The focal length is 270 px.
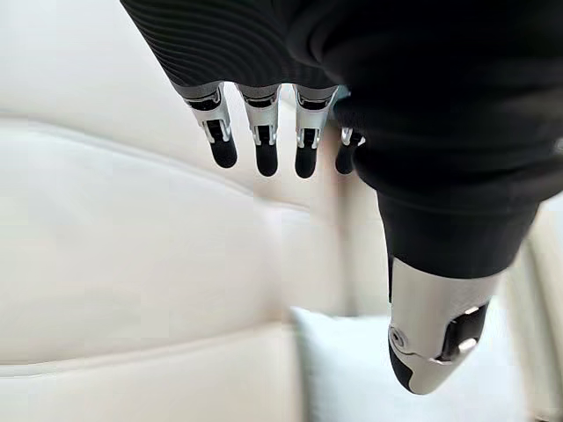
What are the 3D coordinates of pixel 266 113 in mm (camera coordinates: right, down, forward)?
(-13, -64, 155)

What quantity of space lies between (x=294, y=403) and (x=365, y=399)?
0.10 m

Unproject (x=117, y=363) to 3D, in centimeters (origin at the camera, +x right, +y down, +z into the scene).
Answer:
(-15.2, 12.2, 24.3)

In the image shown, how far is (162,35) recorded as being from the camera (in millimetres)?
71

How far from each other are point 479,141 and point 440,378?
0.07 m

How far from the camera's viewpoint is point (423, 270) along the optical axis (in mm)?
58

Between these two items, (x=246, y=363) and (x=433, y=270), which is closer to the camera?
(x=433, y=270)

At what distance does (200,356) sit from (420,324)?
300mm

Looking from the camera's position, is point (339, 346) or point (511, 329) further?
point (511, 329)

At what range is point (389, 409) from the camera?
0.39m

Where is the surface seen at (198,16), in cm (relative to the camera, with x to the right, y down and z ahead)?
(-2.1, -4.8, 6.2)

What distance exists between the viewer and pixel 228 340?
0.34 metres

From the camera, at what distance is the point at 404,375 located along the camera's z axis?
8.7 cm

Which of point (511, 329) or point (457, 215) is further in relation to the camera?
point (511, 329)

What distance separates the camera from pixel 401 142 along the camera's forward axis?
0.05m

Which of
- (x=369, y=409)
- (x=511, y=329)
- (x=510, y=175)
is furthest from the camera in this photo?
(x=511, y=329)

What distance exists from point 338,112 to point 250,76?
0.131 feet

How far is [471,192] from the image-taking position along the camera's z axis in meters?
0.05

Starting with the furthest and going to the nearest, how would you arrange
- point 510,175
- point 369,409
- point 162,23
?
point 369,409 → point 162,23 → point 510,175

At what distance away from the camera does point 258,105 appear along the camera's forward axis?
14.6cm

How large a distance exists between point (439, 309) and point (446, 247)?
0.057 feet

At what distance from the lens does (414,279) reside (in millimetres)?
61

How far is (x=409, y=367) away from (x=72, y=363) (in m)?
0.26
